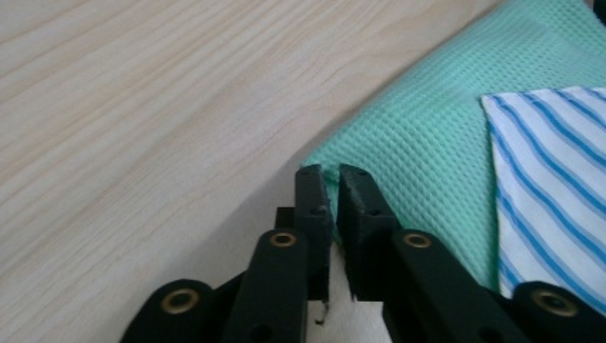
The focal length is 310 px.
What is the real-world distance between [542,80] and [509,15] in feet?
0.159

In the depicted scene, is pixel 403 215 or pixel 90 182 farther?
pixel 90 182

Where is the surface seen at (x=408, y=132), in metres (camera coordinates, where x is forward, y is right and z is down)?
(0.095, 0.032, -0.012)

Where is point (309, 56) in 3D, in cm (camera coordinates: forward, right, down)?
(14.4, 0.3, -5.4)

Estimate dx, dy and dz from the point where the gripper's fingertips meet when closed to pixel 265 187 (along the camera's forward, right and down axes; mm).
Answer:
(7, -24, -1)

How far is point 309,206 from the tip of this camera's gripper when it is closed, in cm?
3.6

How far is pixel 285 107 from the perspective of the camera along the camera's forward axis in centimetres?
13.3

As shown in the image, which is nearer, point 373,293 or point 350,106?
point 373,293

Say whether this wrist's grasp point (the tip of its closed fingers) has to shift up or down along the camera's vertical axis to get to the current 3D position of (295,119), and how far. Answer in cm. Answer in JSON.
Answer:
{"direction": "up", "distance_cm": 3.0}

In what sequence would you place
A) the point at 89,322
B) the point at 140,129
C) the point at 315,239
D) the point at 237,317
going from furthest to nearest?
the point at 140,129
the point at 89,322
the point at 315,239
the point at 237,317

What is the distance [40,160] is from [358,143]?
0.115 m

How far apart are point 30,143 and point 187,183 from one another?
60 millimetres

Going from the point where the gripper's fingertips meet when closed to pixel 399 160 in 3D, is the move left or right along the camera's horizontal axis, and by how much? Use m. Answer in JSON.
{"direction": "right", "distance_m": 0.020}

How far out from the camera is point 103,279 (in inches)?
4.06

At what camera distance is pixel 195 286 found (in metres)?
0.060

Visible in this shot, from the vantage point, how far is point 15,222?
0.106 metres

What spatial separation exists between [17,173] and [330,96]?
0.123 meters

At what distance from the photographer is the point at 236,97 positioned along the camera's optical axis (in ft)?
0.433

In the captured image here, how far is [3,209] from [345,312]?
0.124 m

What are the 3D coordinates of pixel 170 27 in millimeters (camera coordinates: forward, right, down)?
(141, -60, -66)

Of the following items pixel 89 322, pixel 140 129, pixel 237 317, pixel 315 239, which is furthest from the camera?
pixel 140 129

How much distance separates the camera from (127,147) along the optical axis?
119 mm

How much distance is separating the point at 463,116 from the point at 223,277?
0.317ft

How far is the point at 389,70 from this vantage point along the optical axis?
0.147 metres

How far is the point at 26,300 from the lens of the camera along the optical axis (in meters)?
0.098

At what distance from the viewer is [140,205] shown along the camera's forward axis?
0.113 meters
